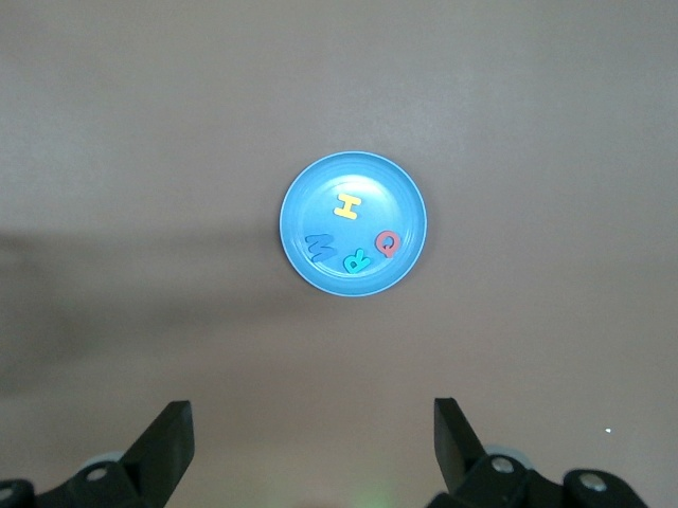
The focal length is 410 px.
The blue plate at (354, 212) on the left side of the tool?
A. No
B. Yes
A.

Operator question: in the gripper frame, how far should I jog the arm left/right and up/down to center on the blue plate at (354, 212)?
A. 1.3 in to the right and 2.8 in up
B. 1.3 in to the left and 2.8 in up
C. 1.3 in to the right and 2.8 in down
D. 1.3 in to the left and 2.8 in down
A.

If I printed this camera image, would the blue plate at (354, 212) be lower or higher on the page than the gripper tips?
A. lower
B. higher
B.

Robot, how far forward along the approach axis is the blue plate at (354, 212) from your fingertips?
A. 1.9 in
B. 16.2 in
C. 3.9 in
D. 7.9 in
B.

